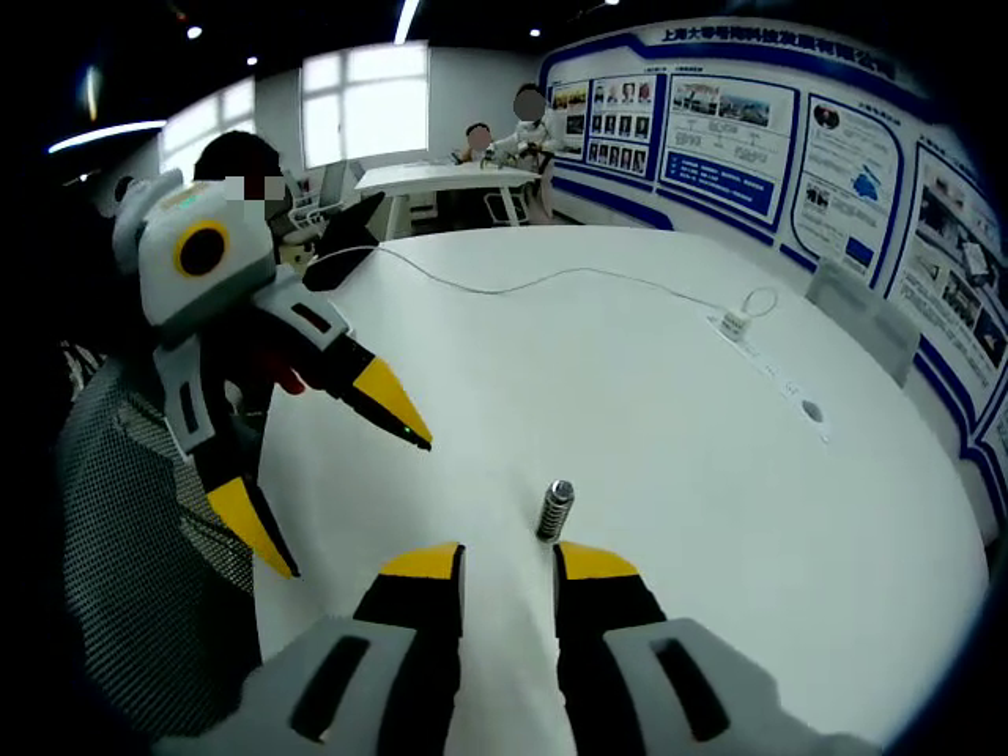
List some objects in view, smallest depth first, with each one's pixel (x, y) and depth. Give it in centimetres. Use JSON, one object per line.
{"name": "metal spring bolt", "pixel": [558, 500], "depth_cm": 16.4}
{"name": "white power adapter", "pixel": [734, 325], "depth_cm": 38.5}
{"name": "white table", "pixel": [399, 183], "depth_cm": 161.2}

